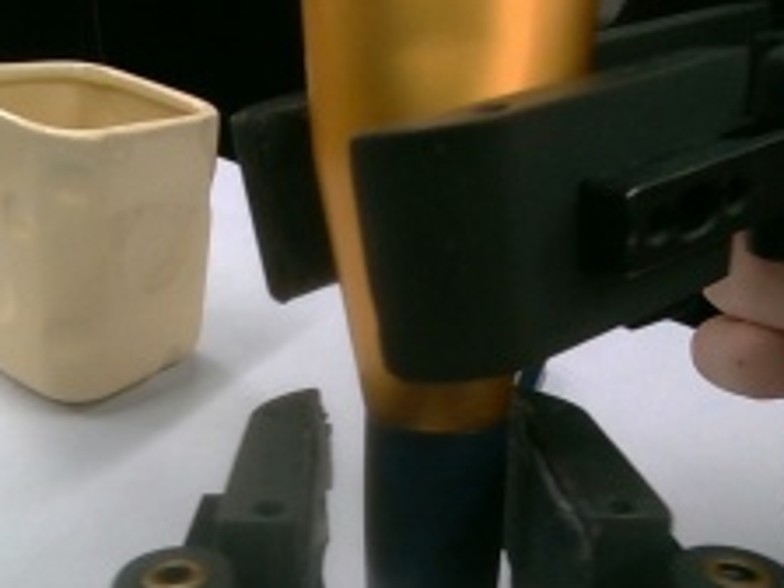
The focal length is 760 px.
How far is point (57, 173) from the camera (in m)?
0.241
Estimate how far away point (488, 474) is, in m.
0.089
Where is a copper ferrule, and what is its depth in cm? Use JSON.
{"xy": [418, 47], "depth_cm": 7.3}
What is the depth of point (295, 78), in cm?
103.9
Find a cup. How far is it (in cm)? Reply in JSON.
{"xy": [75, 148], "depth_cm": 23.7}
